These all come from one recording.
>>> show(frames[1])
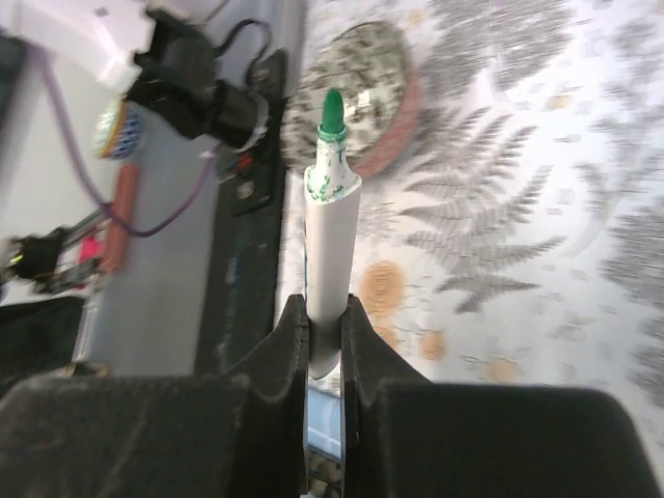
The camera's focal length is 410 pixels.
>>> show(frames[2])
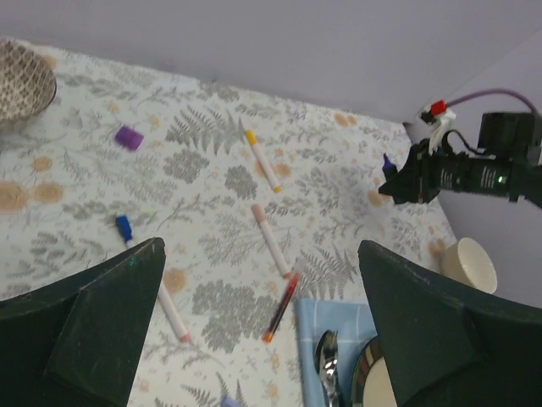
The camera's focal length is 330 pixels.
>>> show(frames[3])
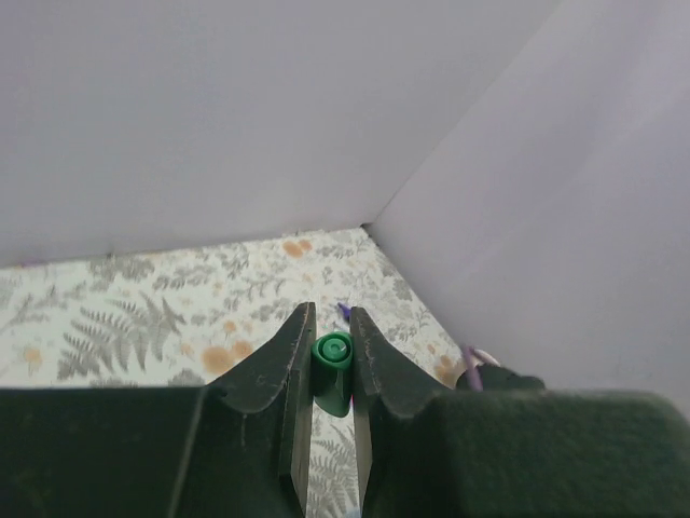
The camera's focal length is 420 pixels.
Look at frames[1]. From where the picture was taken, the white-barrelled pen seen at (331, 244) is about 9.6cm away.
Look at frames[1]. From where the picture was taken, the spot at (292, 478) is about 6.8cm away.
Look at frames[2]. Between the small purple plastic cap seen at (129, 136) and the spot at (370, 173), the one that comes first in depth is the small purple plastic cap seen at (129, 136).
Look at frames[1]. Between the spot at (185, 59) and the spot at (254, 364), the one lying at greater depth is the spot at (185, 59).
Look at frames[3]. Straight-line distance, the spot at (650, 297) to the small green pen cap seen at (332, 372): 78.6cm.
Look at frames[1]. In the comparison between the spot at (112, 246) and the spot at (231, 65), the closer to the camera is the spot at (231, 65).
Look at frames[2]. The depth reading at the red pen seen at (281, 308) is 45.8cm.
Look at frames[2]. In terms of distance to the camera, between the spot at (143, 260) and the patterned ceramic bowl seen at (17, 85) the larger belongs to the patterned ceramic bowl seen at (17, 85).
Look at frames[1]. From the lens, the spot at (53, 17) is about 30.9cm away.
